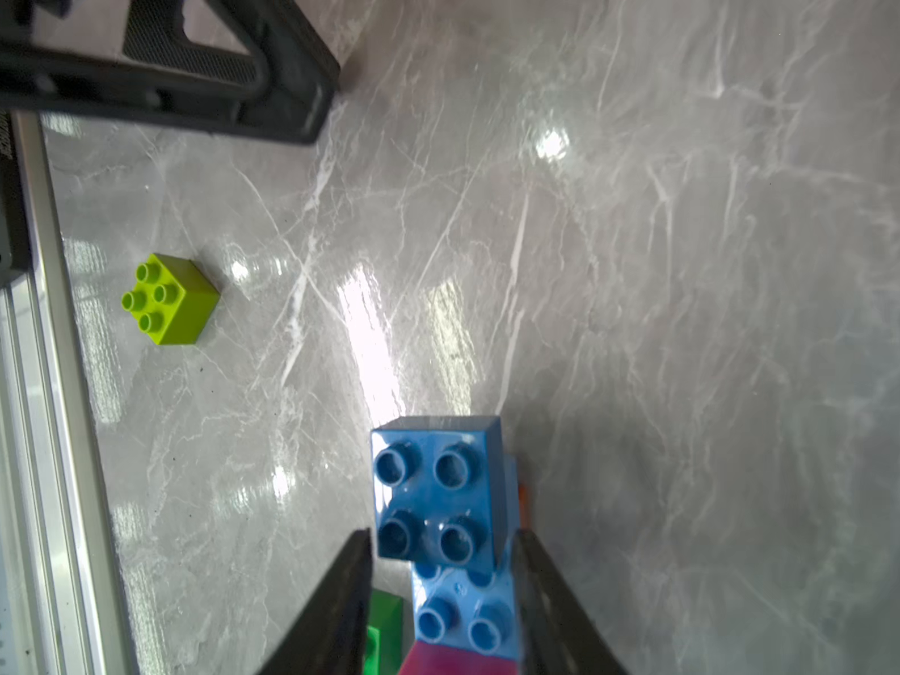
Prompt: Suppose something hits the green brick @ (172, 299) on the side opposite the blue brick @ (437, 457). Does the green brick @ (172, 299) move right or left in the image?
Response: right

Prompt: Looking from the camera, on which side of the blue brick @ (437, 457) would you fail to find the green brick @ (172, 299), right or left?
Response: right

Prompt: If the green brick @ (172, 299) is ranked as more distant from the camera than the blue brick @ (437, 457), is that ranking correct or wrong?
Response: correct

